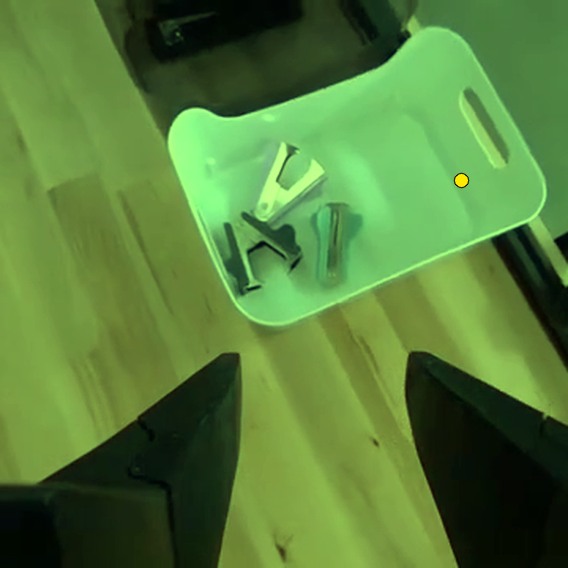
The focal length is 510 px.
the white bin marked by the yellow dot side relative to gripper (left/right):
right
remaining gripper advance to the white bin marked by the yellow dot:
0.274 m
